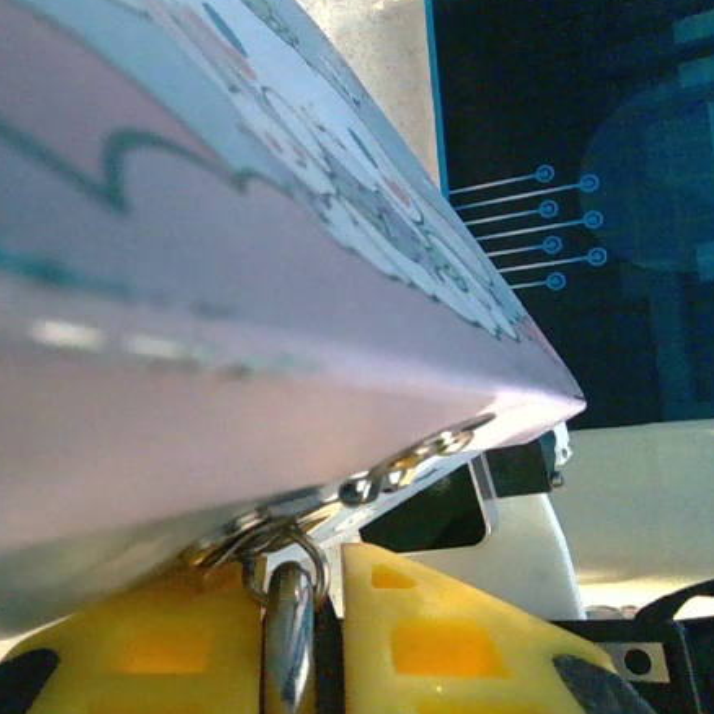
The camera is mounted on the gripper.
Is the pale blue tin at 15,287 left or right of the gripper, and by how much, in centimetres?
Roughly 1.5 centimetres left for the pale blue tin at 15,287.

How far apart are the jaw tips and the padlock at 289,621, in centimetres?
About 3.1 centimetres straight-line.

